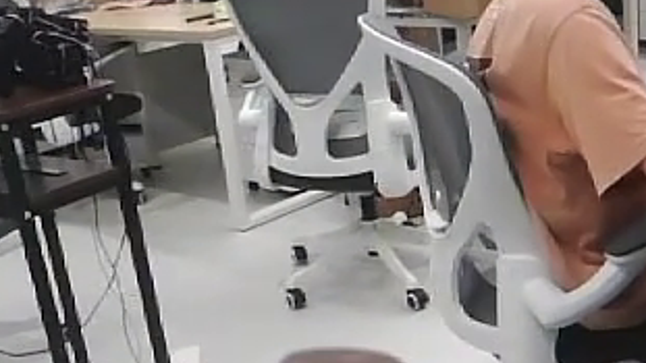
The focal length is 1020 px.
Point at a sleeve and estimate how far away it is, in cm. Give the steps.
Position in the image: (620, 121)
Endpoints: (557, 31), (643, 161)
Size in the image = √((643 − 557)² + (161 − 31)²) = 156 px
Real size ≈ 21.4 cm
Distance = focal length × real size ÷ size in the image = 1020 × 21.4 ÷ 156 = 139.9 cm
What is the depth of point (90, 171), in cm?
218.0
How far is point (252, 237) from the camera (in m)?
3.702
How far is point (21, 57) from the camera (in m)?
2.118
